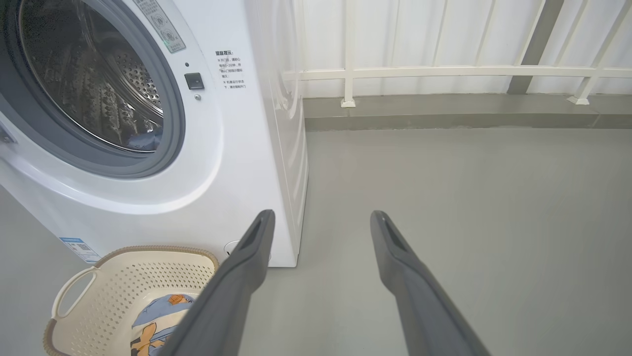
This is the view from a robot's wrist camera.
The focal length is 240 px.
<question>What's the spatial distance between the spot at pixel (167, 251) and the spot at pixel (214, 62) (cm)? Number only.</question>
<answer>42.6</answer>
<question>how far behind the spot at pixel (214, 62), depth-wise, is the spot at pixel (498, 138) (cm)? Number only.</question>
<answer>73.8</answer>
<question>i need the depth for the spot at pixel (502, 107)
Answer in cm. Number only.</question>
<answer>112.8</answer>
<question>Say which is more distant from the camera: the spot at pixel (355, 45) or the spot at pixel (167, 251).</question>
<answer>spot at pixel (355, 45)</answer>
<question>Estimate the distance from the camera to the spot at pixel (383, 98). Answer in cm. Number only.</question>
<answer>130.1</answer>
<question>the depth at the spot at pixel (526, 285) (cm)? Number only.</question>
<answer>55.6</answer>
